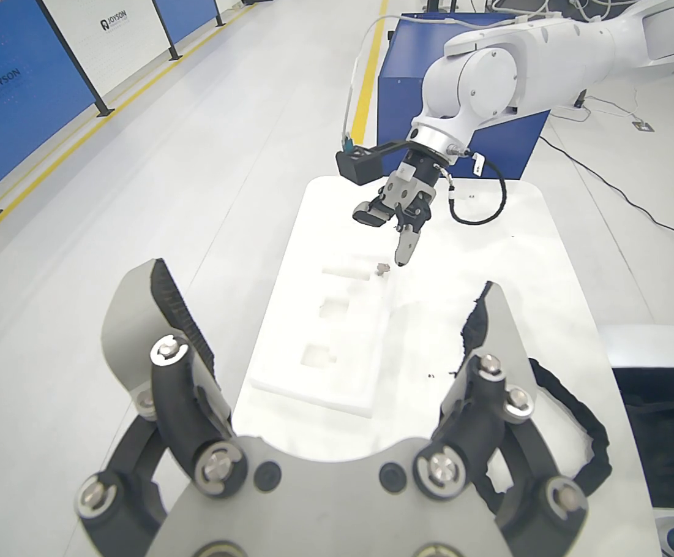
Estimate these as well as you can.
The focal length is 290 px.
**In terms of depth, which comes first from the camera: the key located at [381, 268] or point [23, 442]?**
the key located at [381, 268]

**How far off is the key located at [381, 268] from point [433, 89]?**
approximately 0.31 m

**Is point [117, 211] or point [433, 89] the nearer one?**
point [433, 89]

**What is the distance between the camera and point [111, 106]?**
approximately 2.76 m

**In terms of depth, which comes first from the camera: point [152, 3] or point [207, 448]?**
point [207, 448]

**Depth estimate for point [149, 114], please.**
approximately 2.58 m

